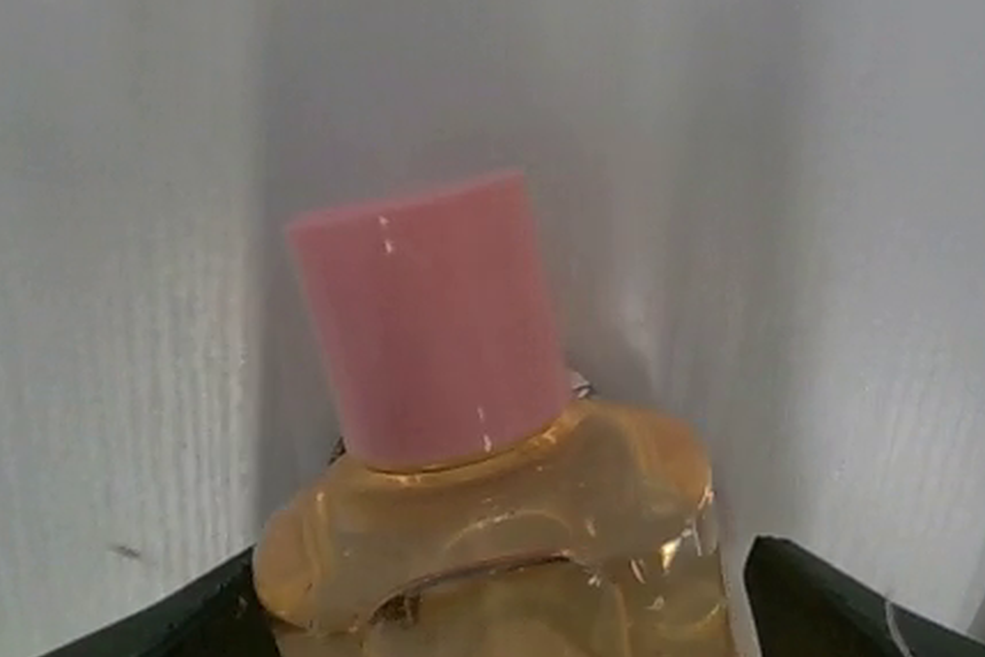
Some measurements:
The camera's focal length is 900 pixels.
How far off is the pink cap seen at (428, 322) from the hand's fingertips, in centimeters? ~6 centimeters.
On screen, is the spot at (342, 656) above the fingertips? No.
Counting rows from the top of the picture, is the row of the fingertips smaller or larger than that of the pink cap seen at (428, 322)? Larger.
